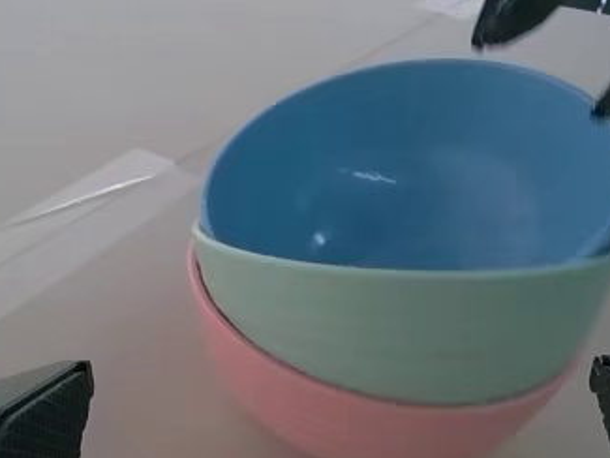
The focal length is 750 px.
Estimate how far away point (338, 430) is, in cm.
21.1
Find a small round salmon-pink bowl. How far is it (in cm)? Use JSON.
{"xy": [361, 415], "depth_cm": 20.4}
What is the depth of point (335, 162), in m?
0.29
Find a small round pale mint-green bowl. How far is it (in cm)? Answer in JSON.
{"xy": [417, 321], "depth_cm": 18.3}
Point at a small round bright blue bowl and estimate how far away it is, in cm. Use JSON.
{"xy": [417, 175], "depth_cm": 28.6}
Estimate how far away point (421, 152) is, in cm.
28.4
